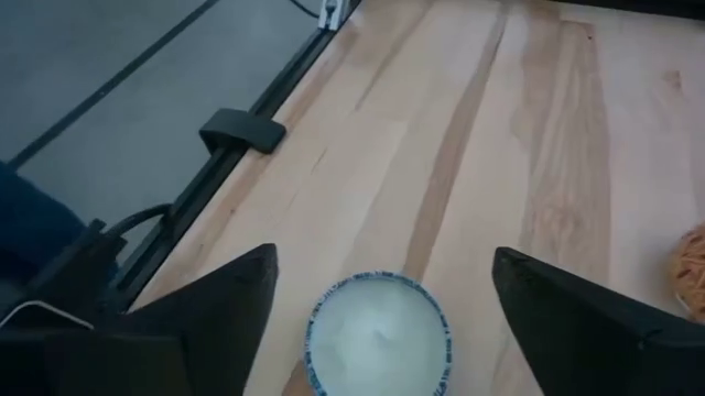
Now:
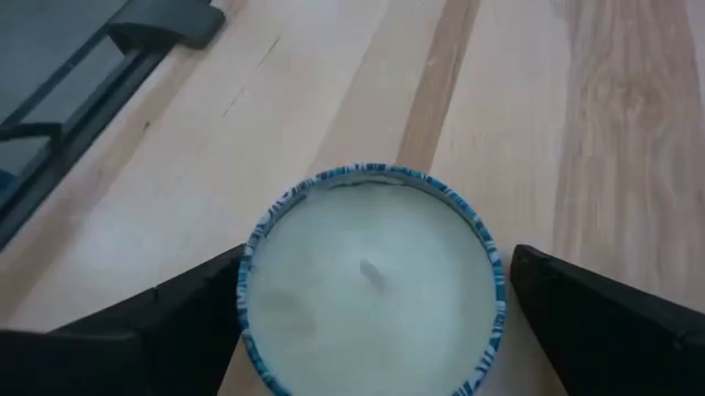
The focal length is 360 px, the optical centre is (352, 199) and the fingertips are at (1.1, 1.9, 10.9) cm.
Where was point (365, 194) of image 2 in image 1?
[380, 286]
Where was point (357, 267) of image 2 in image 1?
[373, 334]
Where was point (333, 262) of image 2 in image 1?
[358, 328]
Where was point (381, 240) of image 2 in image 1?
[387, 317]
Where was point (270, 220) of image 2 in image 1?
[324, 300]
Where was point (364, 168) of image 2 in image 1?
[380, 274]
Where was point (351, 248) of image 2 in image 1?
[370, 321]
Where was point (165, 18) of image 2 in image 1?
[241, 130]
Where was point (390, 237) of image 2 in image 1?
[393, 316]
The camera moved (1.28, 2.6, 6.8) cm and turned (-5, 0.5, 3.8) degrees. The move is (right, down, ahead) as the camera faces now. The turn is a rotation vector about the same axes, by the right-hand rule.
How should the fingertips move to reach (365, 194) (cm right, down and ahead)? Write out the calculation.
Match in image 1: (380, 286)
Lens distortion: small
Corrected for the turn = (380, 286) rotated by (5, -0.5, -3.8) degrees = (381, 251)
Shift in y = 251 - 194 = 57 px
Pixels from centre = 251 - 199 = 52 px
Depth = (focal length * move down - pixels from centre * move ahead) / shift = (360 * 2.6 - 52 * 6.8) / 57 = (936 - 353.6) / 57 = 582.4 / 57 = 10.2 cm
Right of the camera = (x - centre x) * depth / focal length = (365 - 352) * 10.2 / 360 = 0.4 cm
Down from the camera = (y - centre y) * depth / focal length = (194 - 199) * 10.2 / 360 = -0.1 cm
From the fingertips = (right, down, depth) - fingertips = (0.4, -0.1, 10.2) - (1.1, 1.9, 10.9) = (-0.7, -2.0, -0.7) cm
Between the fingers? no
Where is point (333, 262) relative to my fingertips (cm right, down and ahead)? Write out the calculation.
Match in image 1: (358, 328)
Lens distortion: small
Corrected for the turn = (358, 328) rotated by (5, -0.5, -3.8) degrees = (362, 293)
Shift in y = 293 - 262 = 31 px
Pixels from centre = 293 - 199 = 94 px
Depth = (focal length * move down - pixels from centre * move ahead) / shift = (360 * 2.6 - 94 * 6.8) / 31 = (936 - 639.2) / 31 = 296.8 / 31 = 9.6 cm
Right of the camera = (x - centre x) * depth / focal length = (333 - 352) * 9.6 / 360 = -0.5 cm
Down from the camera = (y - centre y) * depth / focal length = (262 - 199) * 9.6 / 360 = 1.7 cm
From the fingertips = (right, down, depth) - fingertips = (-0.5, 1.7, 9.6) - (1.1, 1.9, 10.9) = (-1.6, -0.2, -1.3) cm
Between the fingers? yes
